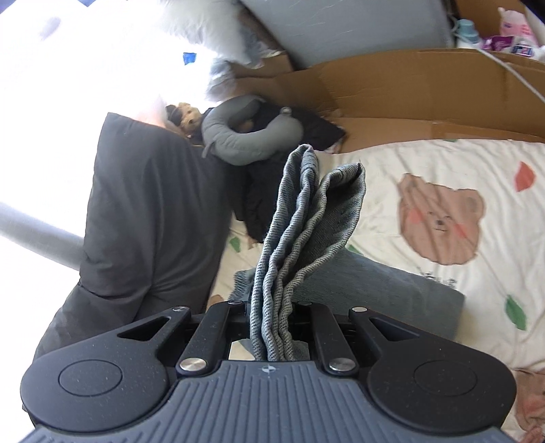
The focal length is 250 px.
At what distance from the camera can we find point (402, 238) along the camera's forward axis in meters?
0.484

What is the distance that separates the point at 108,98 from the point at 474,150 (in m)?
0.972

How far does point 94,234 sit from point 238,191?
16.98 inches

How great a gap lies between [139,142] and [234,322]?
666mm

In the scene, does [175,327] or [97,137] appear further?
[97,137]

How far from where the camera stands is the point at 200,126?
0.683 meters

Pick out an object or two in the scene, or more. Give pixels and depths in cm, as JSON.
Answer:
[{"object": "grey neck pillow", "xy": [252, 136], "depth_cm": 63.0}, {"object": "large dark grey pillow", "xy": [146, 211], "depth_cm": 61.9}]

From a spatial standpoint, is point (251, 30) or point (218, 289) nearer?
point (251, 30)

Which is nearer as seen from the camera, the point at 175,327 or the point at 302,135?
the point at 175,327

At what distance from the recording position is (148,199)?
62.1cm

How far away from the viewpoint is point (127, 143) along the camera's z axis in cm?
56.9

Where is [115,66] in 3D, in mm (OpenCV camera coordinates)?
(-461, -492, 511)

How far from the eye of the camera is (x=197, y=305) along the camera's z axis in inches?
29.15

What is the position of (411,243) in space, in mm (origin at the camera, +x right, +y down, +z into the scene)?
(280, 15, 470)

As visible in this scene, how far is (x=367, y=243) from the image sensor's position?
20.69 inches

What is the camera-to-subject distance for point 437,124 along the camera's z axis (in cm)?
52.1

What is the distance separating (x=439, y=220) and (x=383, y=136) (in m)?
0.295

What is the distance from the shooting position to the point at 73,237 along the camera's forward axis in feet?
1.897
